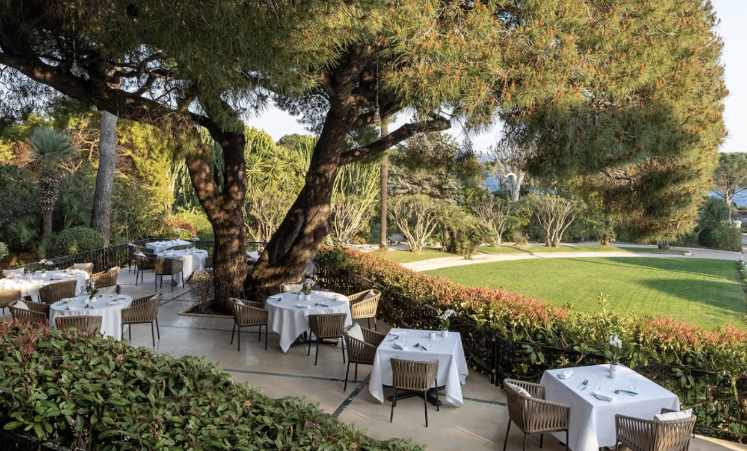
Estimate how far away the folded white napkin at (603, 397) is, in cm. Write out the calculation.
Endpoints: (591, 392), (614, 400)
Physical size ~ 22.7 cm
Size in pixels = sqrt((614 - 591)**2 + (400 - 392)**2) = 24 px
Focal length ~ 540 px
Depth = focal length * physical size / size in pixels = 540 * 22.7 / 24 = 510.8 cm
